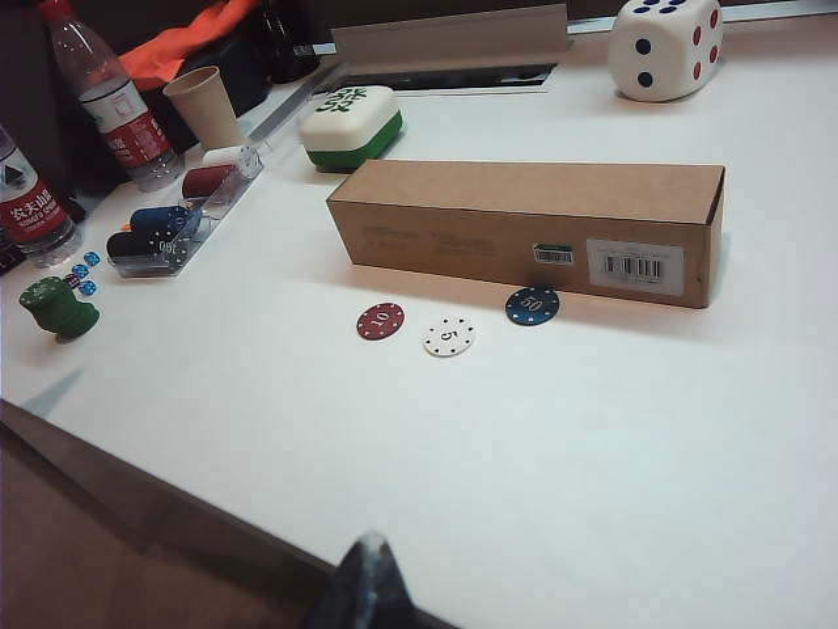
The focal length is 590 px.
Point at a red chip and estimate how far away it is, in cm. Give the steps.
Position in the image: (380, 321)
Edges: (357, 332), (402, 310)
Size in the image = √((402 - 357)² + (332 - 310)²) = 50 px
Actual size ≈ 3.9 cm
Distance from the camera = focal length × actual size / size in the image = 590 × 3.9 / 50 = 46.0 cm
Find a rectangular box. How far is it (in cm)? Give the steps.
Position in the image: (525, 227)
Edges: (521, 284), (528, 162)
Size in the image = √((528 - 521)² + (284 - 162)²) = 122 px
Actual size ≈ 9.0 cm
Distance from the camera = focal length × actual size / size in the image = 590 × 9.0 / 122 = 43.5 cm
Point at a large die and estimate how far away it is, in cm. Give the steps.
Position in the image: (667, 46)
Edges: (608, 51), (720, 51)
Size in the image = 720 - 608 = 112 px
Actual size ≈ 10.7 cm
Distance from the camera = focal length × actual size / size in the image = 590 × 10.7 / 112 = 56.4 cm
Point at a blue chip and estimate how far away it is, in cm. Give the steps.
Position in the image: (530, 304)
Edges: (505, 312), (557, 299)
Size in the image = √((557 - 505)² + (312 - 299)²) = 54 px
Actual size ≈ 3.8 cm
Distance from the camera = focal length × actual size / size in the image = 590 × 3.8 / 54 = 41.5 cm
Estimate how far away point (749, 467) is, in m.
0.305
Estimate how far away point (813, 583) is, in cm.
26.0
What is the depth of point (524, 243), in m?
0.419
